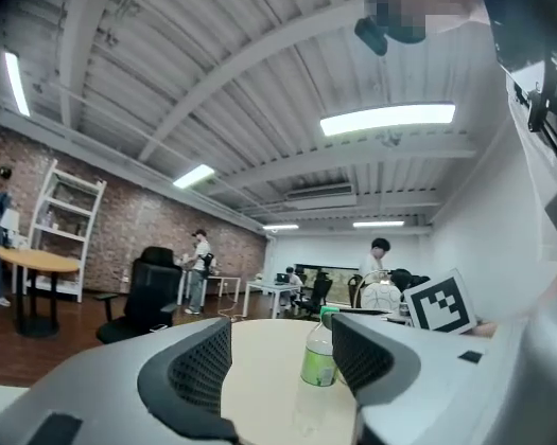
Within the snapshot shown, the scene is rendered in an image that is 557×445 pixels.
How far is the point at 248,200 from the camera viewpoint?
15.442 ft

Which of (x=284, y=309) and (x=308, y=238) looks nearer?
(x=284, y=309)

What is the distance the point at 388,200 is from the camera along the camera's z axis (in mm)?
3361

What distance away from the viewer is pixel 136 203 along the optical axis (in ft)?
9.38

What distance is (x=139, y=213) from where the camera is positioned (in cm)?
290.9

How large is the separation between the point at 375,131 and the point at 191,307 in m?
4.36

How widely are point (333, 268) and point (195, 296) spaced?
439.9 centimetres

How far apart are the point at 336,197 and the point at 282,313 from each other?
3.06 metres

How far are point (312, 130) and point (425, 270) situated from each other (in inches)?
189.82

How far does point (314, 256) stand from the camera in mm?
5469

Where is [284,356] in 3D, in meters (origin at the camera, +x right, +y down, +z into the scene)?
(0.026, 0.593, 0.569)

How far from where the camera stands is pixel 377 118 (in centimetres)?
113.1

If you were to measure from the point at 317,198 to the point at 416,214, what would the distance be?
3484 mm

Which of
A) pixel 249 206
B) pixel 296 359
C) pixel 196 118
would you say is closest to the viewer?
pixel 296 359

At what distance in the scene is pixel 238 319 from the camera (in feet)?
9.33

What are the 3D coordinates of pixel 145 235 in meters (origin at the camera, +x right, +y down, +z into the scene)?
(-2.991, 0.247, 3.011)

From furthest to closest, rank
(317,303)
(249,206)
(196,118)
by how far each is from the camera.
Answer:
(249,206) → (317,303) → (196,118)

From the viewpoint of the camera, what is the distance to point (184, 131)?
2278 millimetres

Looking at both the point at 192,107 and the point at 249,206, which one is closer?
the point at 192,107

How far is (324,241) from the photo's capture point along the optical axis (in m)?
5.40

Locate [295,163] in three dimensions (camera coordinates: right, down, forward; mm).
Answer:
(287, -1014, 2673)

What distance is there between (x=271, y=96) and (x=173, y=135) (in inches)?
71.82

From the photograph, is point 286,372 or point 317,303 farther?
point 317,303
